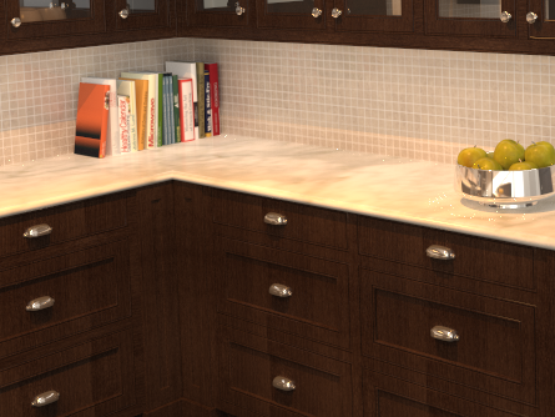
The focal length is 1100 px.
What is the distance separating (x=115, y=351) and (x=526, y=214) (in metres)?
1.55

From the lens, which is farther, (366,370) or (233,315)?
(233,315)

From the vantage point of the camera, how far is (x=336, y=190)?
3.47 meters

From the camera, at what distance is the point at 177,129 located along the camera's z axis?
4448 millimetres

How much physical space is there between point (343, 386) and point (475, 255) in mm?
715

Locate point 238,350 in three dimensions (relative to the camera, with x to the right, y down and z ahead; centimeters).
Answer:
(-12, 47, 385)

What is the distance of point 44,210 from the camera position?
3.60m

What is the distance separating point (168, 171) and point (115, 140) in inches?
17.0

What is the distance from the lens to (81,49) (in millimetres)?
4301

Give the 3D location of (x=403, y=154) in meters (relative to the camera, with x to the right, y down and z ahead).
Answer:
(0.45, -0.19, 3.93)

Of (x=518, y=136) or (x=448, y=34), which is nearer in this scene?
(x=448, y=34)

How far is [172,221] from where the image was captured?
3950 mm

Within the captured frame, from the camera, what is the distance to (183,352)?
4.05m

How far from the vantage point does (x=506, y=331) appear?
3.00 meters

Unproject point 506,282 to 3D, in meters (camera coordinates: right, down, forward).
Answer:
(0.61, 0.20, 2.96)

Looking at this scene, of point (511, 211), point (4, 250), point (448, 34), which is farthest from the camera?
point (4, 250)

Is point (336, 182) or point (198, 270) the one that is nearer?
point (336, 182)

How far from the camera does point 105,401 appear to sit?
3880mm

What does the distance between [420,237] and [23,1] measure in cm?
162

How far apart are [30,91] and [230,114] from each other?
0.82 meters

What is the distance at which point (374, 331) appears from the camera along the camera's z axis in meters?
3.36

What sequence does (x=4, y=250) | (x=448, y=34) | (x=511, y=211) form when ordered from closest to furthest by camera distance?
(x=511, y=211)
(x=448, y=34)
(x=4, y=250)

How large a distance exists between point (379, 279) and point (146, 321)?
1.00m
